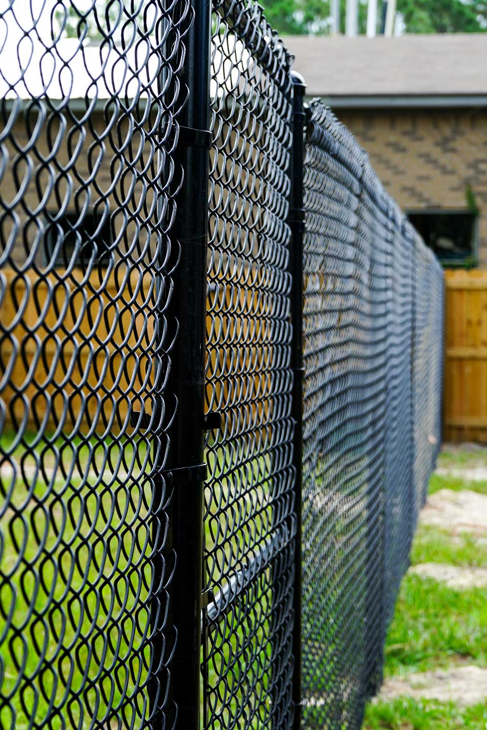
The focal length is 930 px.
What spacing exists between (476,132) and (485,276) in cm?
436

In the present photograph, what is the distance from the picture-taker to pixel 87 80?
1.13 m

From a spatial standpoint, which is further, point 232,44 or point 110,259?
point 232,44

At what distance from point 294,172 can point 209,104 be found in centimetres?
82

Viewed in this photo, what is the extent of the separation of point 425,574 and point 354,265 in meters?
3.10

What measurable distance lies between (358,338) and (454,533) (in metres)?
3.99

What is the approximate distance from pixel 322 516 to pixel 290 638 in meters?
0.63

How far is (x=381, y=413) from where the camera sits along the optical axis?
4313 mm

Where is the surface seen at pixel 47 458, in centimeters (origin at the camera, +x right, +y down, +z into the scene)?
(-206, 98, 985)

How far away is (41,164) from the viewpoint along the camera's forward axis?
0.95m

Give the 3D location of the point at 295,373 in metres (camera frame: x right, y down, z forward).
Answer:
(0.13, 0.02, 2.31)

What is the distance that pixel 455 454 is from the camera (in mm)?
11440

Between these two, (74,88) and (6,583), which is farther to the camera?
(74,88)

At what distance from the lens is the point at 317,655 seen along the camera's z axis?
2687 mm

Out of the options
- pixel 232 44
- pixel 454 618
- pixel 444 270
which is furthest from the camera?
pixel 444 270

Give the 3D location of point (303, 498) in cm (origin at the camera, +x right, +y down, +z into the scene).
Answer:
(17, 36, 255)

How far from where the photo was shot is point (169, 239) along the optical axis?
141 centimetres

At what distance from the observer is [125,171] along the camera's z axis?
1.17 meters

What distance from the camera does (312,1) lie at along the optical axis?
167 ft

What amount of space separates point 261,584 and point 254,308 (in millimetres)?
624

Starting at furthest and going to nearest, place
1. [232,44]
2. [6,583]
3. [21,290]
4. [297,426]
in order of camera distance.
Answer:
[21,290] > [297,426] > [232,44] > [6,583]

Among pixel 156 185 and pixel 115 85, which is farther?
pixel 156 185

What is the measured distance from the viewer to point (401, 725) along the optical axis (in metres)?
3.84
